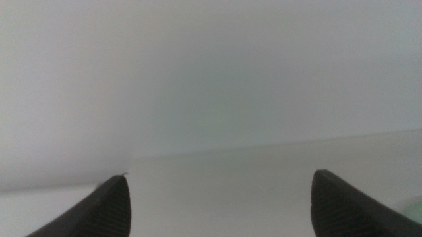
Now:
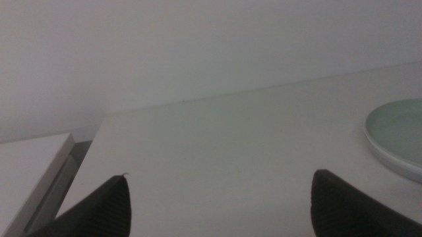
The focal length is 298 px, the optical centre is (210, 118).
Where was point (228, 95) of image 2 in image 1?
[260, 147]
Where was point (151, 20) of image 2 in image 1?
[191, 81]
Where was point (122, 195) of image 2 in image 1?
on the gripper
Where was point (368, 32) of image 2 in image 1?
[411, 98]
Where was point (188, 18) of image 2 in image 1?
[228, 80]
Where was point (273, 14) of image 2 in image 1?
[316, 79]
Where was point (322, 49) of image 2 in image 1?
[361, 111]
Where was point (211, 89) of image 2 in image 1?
[244, 142]
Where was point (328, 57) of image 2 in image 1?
[367, 118]
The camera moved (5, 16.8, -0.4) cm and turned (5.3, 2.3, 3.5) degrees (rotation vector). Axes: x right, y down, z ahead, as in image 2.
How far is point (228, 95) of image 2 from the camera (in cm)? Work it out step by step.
Match in image 1: (260, 147)
Lens distortion: small
Corrected for the turn = (260, 147) rotated by (-5.3, -2.3, -3.5) degrees = (251, 172)
Disparity in y = 172 − 95 = 77 px
Pixels from centre = 172 − 118 = 54 px
Depth = (focal length × move down − pixels from centre × move ahead) / disparity = (298 × 16.8 − 54 × (-0.4)) / 77 = (5006.4 − (-21.6)) / 77 = 5028 / 77 = 65.3 cm
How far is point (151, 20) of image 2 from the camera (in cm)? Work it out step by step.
Match in image 1: (191, 81)
Lens distortion: small
Corrected for the turn = (191, 81) rotated by (-5.3, -2.3, -3.5) degrees = (178, 110)
Disparity in y = 110 − 20 = 90 px
Pixels from centre = 110 − 118 = -8 px
Depth = (focal length × move down − pixels from centre × move ahead) / disparity = (298 × 16.8 − (-8) × (-0.4)) / 90 = (5006.4 − 3.2) / 90 = 5003.2 / 90 = 55.6 cm
